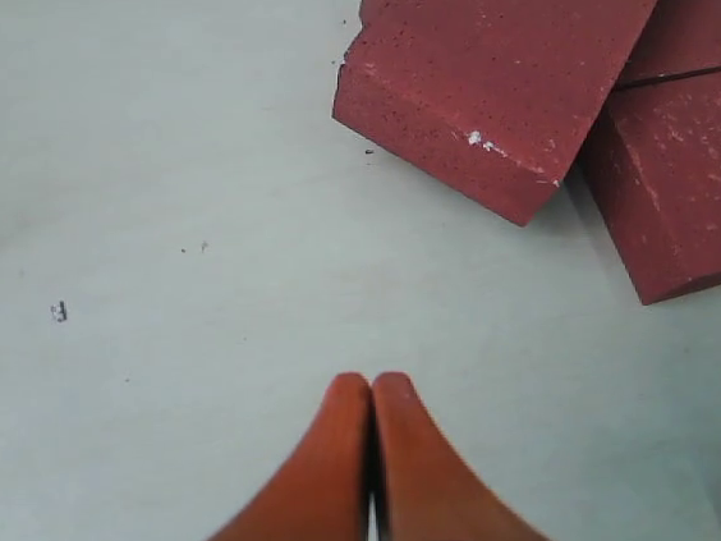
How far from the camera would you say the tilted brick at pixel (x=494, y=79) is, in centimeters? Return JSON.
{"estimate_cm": 31.2}

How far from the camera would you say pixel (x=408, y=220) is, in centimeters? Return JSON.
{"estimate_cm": 37.7}

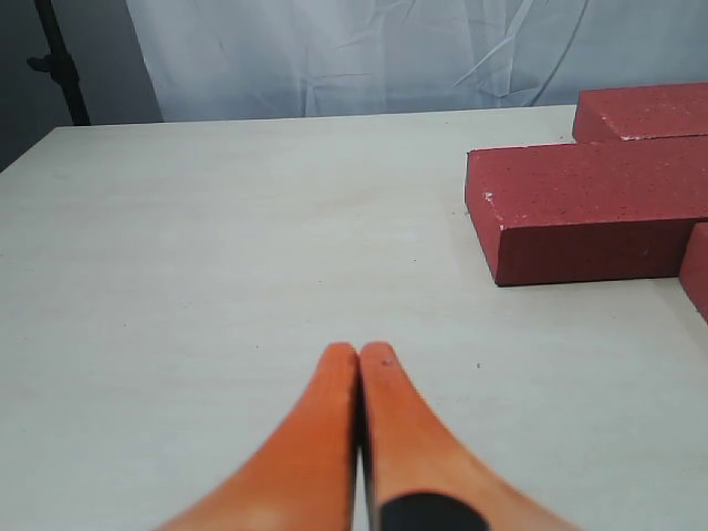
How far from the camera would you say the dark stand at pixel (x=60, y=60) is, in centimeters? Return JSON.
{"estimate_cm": 71.0}

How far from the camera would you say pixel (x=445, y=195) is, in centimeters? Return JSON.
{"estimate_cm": 49.7}

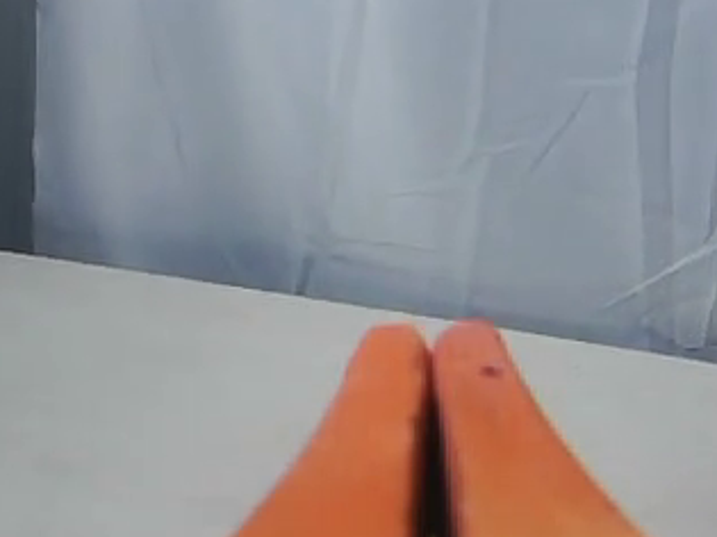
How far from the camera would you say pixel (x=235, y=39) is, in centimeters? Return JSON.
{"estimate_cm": 71.4}

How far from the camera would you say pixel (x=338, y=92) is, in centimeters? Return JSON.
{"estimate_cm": 71.7}

